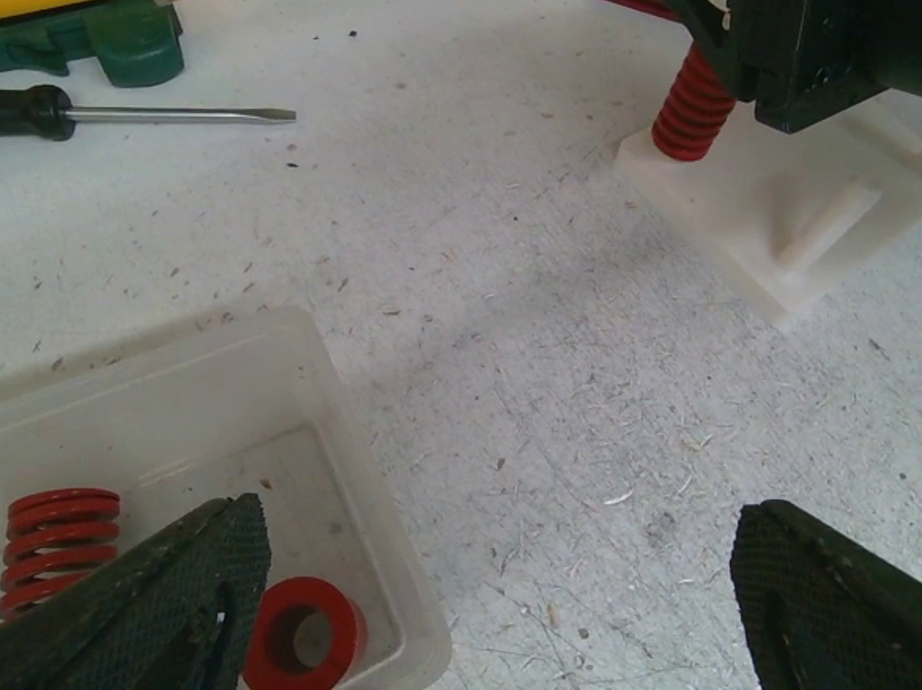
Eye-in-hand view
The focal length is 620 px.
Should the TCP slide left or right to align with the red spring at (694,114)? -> Right
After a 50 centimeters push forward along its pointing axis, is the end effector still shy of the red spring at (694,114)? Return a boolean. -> False
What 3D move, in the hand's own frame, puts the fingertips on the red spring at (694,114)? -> Right 8.3 centimeters, up 3.6 centimeters, forward 21.8 centimeters
